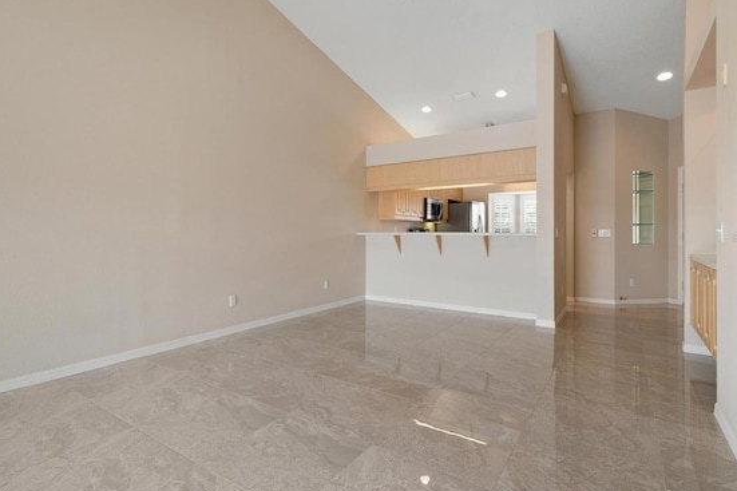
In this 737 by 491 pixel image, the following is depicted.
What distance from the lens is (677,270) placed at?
20.6 feet

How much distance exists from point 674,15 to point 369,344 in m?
4.71

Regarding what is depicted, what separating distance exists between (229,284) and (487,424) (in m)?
3.15

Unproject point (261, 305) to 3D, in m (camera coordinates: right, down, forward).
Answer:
(-1.38, 0.76, 4.66)

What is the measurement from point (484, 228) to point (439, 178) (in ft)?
9.33

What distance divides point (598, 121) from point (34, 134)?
24.7 ft

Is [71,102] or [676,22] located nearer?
[71,102]

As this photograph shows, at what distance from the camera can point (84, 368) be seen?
3.10 m

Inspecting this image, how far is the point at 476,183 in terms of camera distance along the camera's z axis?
5.39 metres

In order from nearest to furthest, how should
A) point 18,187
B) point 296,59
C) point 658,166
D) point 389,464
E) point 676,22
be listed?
point 389,464
point 18,187
point 676,22
point 296,59
point 658,166

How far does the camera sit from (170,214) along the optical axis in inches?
145

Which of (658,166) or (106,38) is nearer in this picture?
(106,38)

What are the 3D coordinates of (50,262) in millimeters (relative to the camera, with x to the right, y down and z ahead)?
(-2615, 141, 2899)

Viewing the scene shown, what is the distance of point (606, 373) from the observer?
10.2 ft

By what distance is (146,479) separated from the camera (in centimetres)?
173

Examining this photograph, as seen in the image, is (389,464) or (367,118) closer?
(389,464)

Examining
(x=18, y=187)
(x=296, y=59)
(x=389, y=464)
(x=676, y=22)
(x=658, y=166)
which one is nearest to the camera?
(x=389, y=464)

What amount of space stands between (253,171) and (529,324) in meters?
3.95

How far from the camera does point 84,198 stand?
3.07m

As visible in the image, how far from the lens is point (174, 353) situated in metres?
3.57

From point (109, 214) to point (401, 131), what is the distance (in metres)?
5.47

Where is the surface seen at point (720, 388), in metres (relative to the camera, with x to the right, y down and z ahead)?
(2.12, 0.86, 2.35)

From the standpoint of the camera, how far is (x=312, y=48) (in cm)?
536
